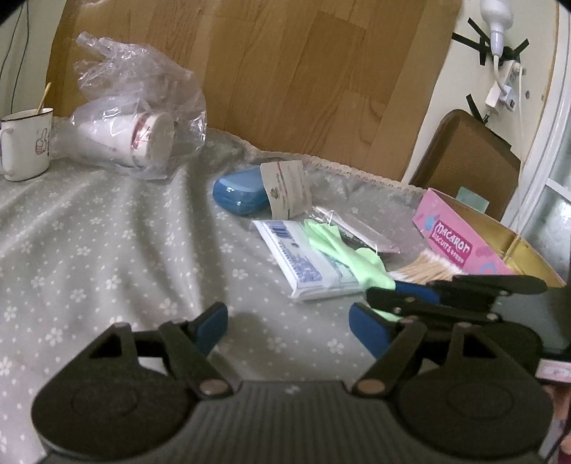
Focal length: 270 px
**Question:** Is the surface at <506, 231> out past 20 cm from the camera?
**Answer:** yes

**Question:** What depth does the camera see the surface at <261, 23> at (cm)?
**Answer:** That's 30.1 cm.

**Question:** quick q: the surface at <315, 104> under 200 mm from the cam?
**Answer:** no

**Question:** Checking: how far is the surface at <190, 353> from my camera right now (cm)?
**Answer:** Its depth is about 7.2 cm.

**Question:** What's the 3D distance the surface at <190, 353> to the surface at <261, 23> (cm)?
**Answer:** My estimate is 43.6 cm.

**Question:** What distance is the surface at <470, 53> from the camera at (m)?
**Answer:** I'd estimate 0.347 m.

